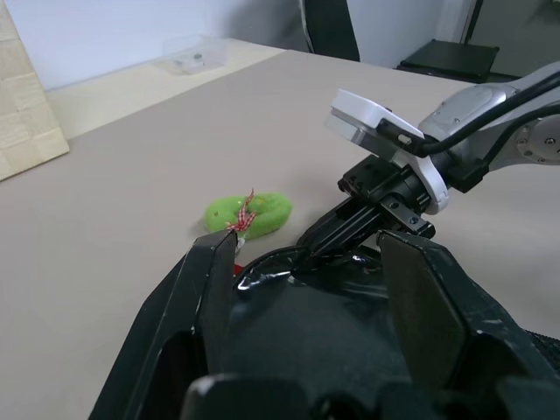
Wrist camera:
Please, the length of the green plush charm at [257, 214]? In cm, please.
That's around 7.8 cm.
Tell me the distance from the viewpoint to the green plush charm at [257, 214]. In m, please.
That's 0.308 m.
